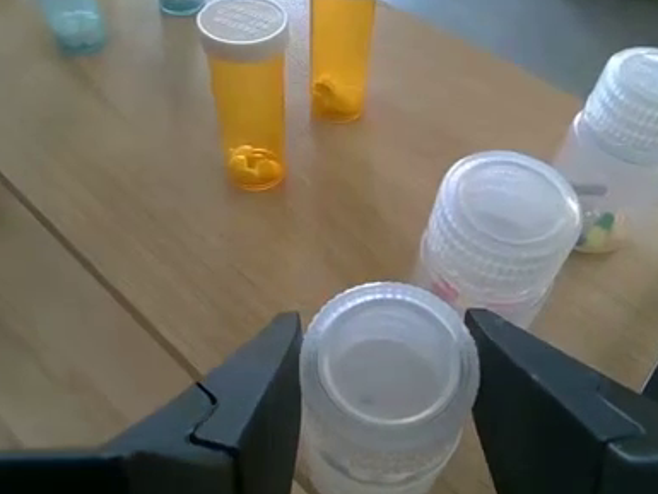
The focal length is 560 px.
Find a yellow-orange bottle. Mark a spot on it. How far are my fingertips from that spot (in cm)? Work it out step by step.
Where the fingertips would meet: at (391, 332), depth ≈ 10.9 cm
Yellow-orange bottle: at (241, 21), depth ≈ 15.8 cm
Ahead = object depth - fingertip depth = 15.8 - 10.9 = 4.9 cm
Right of the fingertips ≈ -3.8 cm
Down from the fingertips ≈ -8.0 cm
Straight-line distance = √(ahead² + right² + down²) = √(4.9² + (-3.8)² + (-8.0)²) = 10.1 cm
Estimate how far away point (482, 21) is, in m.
2.108
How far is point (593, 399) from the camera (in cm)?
7.0
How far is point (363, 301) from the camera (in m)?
0.098
